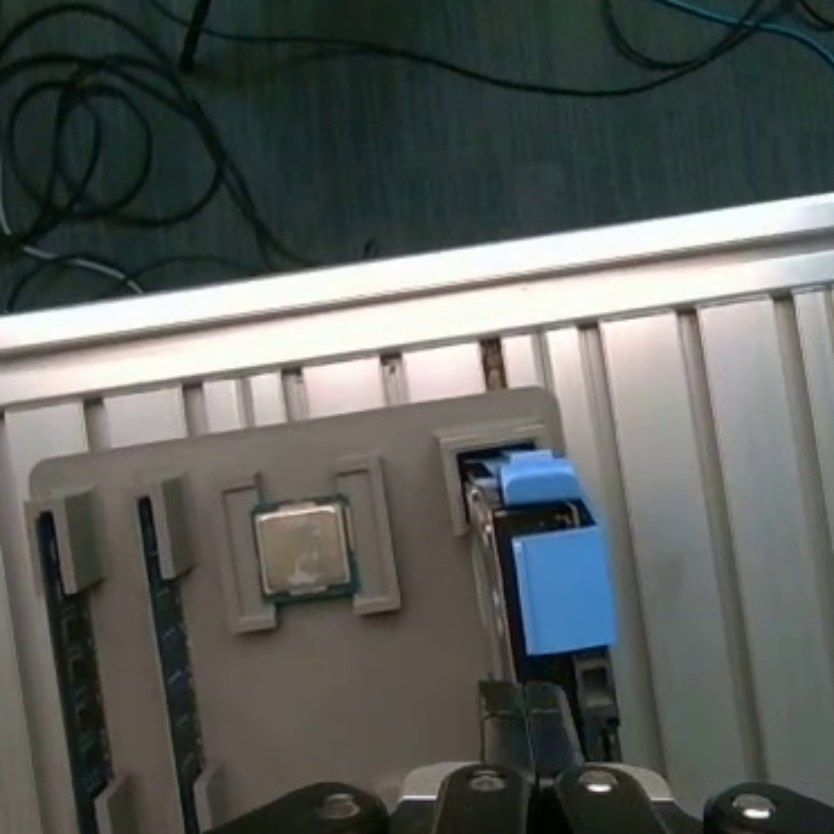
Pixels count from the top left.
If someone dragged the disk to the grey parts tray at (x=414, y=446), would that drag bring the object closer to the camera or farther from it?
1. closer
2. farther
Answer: 2. farther
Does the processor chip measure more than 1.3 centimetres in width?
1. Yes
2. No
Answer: 1. Yes
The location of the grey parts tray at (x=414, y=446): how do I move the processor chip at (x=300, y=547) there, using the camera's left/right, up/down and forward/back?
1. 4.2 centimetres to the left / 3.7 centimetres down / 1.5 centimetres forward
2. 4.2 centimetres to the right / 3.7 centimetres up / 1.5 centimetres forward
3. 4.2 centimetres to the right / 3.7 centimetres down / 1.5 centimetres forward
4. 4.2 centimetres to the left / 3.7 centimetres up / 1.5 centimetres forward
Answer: 2. 4.2 centimetres to the right / 3.7 centimetres up / 1.5 centimetres forward
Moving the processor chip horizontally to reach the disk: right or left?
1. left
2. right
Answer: 2. right
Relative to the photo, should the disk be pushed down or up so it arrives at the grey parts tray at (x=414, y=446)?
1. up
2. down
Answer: 1. up
